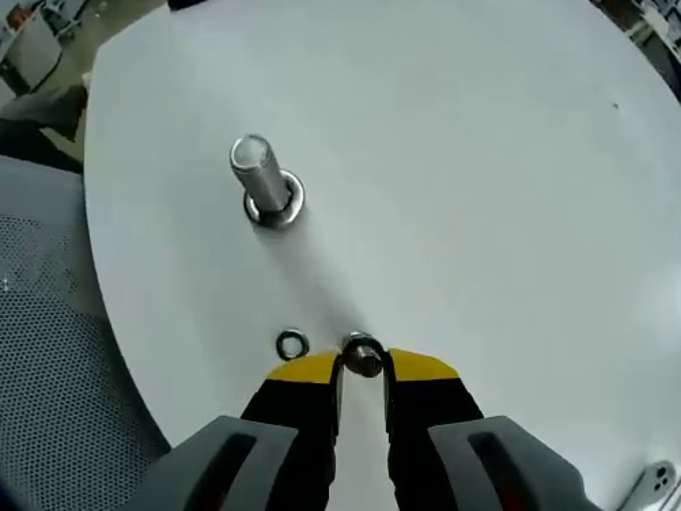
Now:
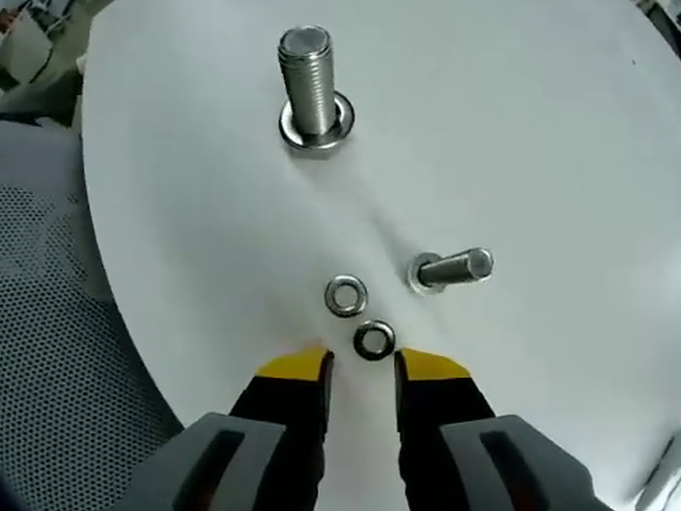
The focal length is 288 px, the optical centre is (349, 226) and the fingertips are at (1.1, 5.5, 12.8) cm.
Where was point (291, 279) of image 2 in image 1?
[255, 324]
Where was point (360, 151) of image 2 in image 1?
[318, 221]
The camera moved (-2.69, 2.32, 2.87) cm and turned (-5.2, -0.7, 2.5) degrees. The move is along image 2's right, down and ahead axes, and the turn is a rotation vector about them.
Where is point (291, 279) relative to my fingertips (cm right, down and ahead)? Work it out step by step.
Same point in image 1: (255, 324)
Lens distortion: too large to triangulate
Depth ≈ 13.3 cm
Right of the camera = (x - centre x) × depth / focal length = (291 - 349) × 13.3 / 288 = -2.7 cm
Down from the camera = (y - centre y) × depth / focal length = (279 - 226) × 13.3 / 288 = 2.4 cm
From the fingertips = (right, down, depth) - fingertips = (-2.7, 2.4, 13.3) - (1.1, 5.5, 12.8) = (-3.8, -3.1, 0.5) cm
Between the fingers? no
